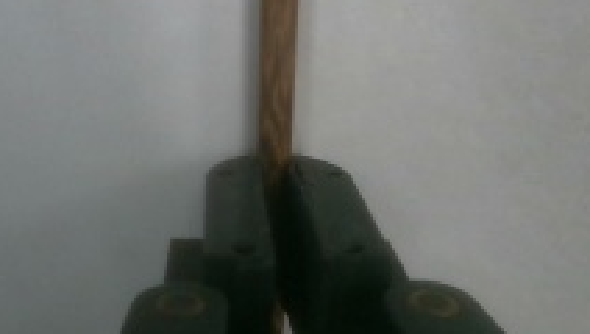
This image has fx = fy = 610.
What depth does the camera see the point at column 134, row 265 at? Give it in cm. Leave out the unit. 11.4
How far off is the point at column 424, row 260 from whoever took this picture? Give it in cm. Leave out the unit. 12.3
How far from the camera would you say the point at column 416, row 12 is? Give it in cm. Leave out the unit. 11.0
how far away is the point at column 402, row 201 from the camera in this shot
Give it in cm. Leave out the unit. 11.9
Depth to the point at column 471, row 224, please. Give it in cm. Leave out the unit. 12.2
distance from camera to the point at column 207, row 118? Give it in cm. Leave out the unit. 10.8
